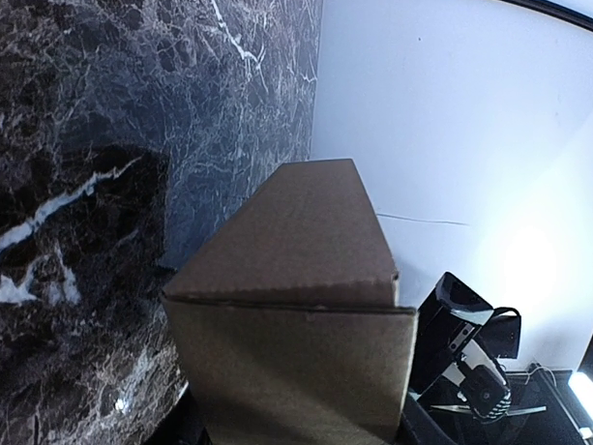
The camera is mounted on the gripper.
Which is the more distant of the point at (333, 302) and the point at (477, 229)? point at (477, 229)
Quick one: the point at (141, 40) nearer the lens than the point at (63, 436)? No
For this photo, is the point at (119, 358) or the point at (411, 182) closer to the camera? point at (119, 358)
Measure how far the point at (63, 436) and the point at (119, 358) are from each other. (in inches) 2.0
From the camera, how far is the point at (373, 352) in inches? 2.5
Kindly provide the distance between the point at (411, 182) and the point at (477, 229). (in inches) 8.0
